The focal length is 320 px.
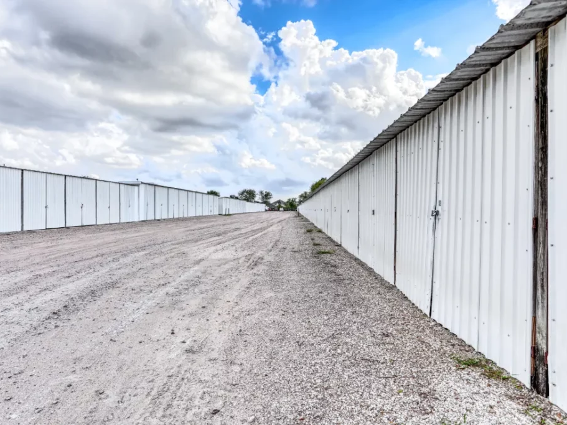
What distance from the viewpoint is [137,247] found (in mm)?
10343

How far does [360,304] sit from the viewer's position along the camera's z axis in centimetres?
490

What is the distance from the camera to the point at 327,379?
2777 mm

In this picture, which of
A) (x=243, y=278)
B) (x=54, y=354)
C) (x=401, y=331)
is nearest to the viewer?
(x=54, y=354)

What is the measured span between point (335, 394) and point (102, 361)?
7.27 ft

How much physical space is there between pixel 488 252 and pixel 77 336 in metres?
4.46

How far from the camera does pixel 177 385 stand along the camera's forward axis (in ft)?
8.71

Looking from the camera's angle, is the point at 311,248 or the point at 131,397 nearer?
the point at 131,397

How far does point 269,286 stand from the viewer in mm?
5826

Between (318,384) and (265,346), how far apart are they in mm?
872

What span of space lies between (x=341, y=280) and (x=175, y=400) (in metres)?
4.44

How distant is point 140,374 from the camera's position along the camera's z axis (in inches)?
110

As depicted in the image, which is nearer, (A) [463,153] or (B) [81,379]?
(B) [81,379]

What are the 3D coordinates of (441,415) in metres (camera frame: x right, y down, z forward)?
(1.13, 1.46, 2.33)

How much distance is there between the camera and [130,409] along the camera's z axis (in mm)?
2337

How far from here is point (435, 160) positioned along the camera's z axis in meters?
4.32

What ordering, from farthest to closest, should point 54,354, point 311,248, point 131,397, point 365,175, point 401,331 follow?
point 311,248
point 365,175
point 401,331
point 54,354
point 131,397

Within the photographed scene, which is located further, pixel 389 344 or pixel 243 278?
pixel 243 278

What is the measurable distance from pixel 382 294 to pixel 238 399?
367cm

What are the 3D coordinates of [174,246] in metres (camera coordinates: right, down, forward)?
(-3.77, 1.16, 10.83)

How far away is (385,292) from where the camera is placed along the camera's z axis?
5648 mm

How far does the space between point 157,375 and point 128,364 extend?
1.27ft

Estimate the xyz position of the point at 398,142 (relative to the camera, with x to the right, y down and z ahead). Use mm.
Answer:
(2099, -1292, 5926)
